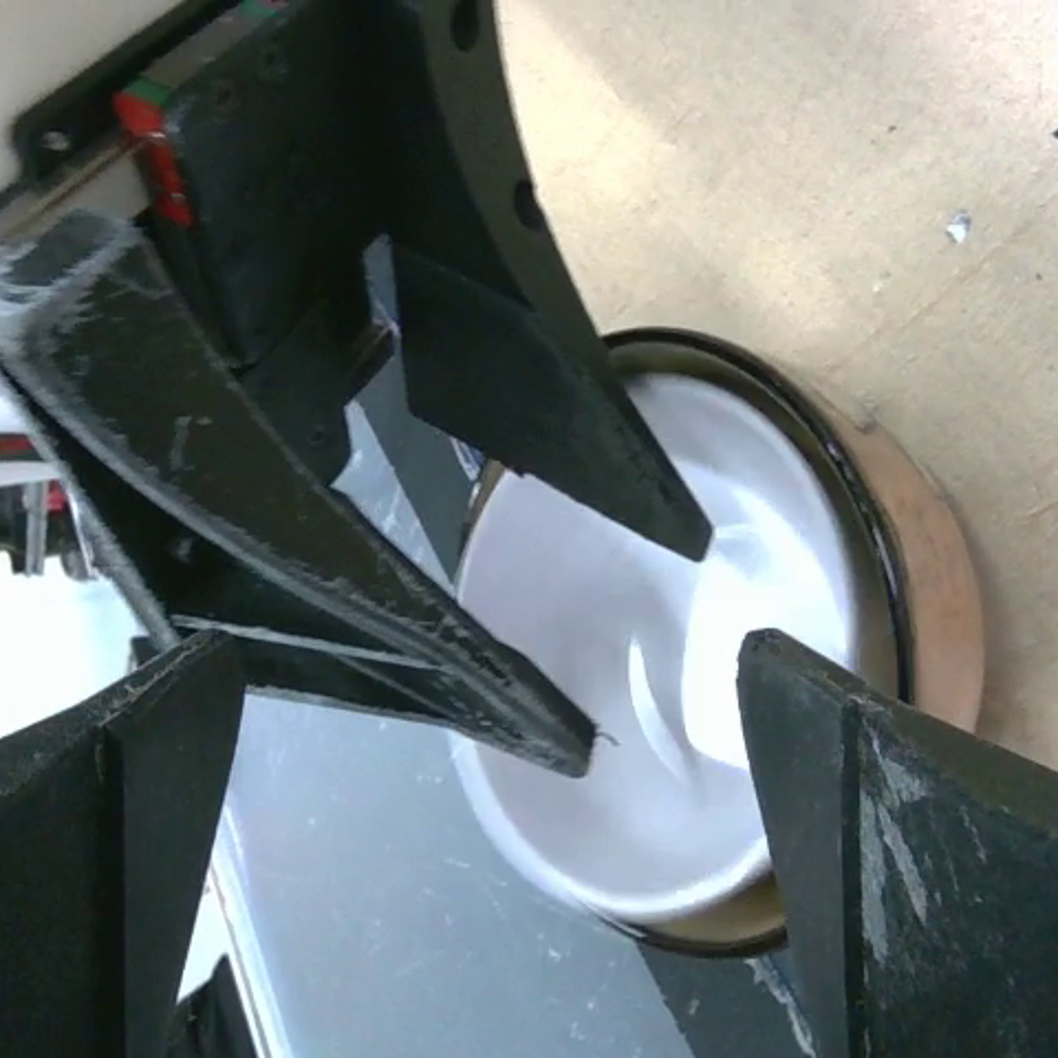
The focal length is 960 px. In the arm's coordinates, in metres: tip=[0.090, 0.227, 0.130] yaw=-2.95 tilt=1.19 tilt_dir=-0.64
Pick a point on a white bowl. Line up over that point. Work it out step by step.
White bowl: at (635, 838)
Where the gripper would land: (794, 598)
Offset right in the picture ≈ -0.026 m
Offset up in the picture ≈ -0.055 m
Picture right, in the arm's axes = (cos(yaw), sin(yaw)) = (cos(-2.95), sin(-2.95)) = (-0.982, -0.190)
Picture up, in the arm's axes = (-sin(yaw), cos(yaw)) = (0.190, -0.982)
Move = offset right * picture right + offset up * picture up = -0.026 * (-0.982, -0.190) + (-0.055) * (0.190, -0.982) = (0.015, 0.059) m
Goal = tip + move = (0.090, 0.227) + (0.015, 0.059) = (0.105, 0.286) m
Distance to move = sqrt(0.015^2 + 0.059^2) = 0.061 m
Already lined up (within 0.02 m)? 0.061 >= 0.02, so no
